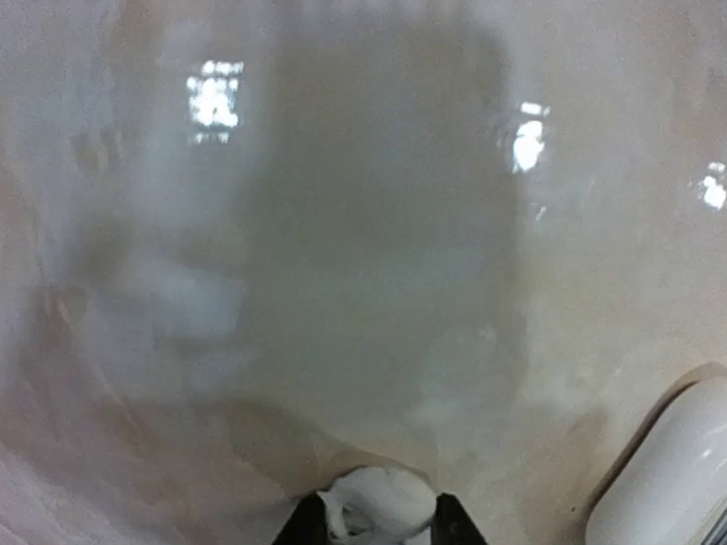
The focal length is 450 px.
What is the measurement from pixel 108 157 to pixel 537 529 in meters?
0.137

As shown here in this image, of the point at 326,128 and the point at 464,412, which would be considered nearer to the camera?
the point at 326,128

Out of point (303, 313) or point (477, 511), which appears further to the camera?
point (477, 511)

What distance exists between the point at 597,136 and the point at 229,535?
0.118 m

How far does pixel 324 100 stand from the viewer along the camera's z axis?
0.066 m

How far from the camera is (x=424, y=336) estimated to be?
0.268 feet

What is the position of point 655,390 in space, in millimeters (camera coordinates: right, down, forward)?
(75, 30, 97)

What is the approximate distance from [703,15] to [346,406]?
0.367 ft

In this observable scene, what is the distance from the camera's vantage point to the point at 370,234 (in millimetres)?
74

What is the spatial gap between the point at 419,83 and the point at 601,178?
39 millimetres

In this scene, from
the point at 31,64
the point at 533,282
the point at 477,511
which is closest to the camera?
the point at 31,64

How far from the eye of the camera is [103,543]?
0.091m

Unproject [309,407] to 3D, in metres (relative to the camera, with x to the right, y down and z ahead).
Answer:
(-0.010, 0.026, 0.083)

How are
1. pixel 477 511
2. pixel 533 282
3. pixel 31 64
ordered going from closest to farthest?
1. pixel 31 64
2. pixel 533 282
3. pixel 477 511

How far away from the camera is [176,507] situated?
3.49 inches

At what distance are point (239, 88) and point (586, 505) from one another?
0.136 meters

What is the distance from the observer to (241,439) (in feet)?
0.276

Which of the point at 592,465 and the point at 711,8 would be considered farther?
the point at 592,465

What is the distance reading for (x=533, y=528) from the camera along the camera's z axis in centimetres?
10.8

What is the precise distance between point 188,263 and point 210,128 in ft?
0.073

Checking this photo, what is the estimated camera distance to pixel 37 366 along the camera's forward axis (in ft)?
0.240

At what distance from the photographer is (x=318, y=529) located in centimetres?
8.3

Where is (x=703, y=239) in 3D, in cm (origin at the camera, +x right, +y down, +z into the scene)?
(7.8, -0.8, 8.4)
